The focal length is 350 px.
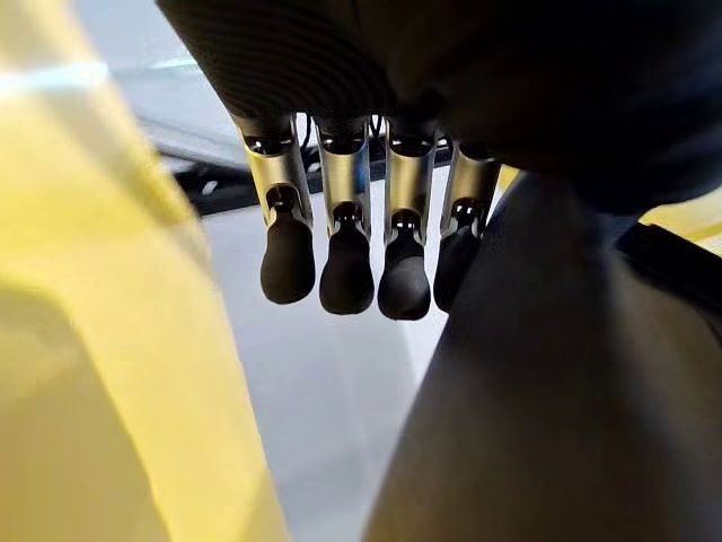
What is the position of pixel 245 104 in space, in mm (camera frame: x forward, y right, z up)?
(86, -30, 45)

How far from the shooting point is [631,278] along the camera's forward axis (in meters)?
0.076

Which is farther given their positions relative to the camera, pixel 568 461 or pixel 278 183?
pixel 278 183

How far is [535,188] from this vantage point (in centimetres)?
8.8

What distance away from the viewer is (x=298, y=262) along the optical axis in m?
0.120

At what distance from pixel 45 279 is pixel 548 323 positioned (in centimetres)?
21.9

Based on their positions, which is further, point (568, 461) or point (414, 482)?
point (414, 482)

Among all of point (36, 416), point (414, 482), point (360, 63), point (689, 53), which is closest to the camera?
point (689, 53)

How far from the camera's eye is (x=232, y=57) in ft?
0.231

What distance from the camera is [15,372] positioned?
0.152 m

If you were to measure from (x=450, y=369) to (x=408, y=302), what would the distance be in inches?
1.59

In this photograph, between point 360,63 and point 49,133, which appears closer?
point 360,63

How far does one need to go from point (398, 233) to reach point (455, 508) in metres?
0.090

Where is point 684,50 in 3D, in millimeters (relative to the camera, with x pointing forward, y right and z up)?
(46, 41, 32)

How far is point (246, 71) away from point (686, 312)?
108 mm

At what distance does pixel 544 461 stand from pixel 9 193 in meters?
0.244

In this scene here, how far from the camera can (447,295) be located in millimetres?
118

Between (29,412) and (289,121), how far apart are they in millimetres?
168

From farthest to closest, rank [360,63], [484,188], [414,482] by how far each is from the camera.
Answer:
[484,188] → [414,482] → [360,63]

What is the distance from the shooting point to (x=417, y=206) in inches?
5.13

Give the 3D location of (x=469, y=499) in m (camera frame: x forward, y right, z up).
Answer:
(0.069, 0.020, -0.041)

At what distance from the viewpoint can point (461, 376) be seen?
3.11 inches

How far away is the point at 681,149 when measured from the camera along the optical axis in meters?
0.063
